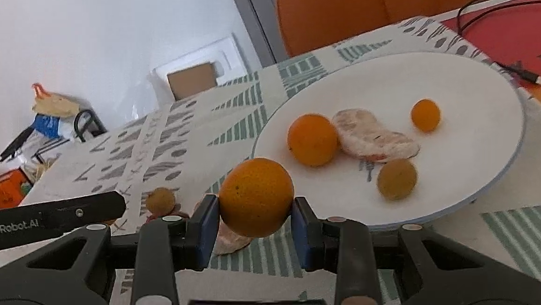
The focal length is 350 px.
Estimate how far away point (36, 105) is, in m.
1.729
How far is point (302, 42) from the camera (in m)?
0.667
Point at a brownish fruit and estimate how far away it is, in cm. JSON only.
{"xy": [397, 179], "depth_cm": 20.8}
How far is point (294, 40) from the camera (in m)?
0.665
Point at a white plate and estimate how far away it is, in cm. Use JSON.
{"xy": [475, 143], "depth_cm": 20.9}
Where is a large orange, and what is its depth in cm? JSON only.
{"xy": [256, 194], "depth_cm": 13.3}
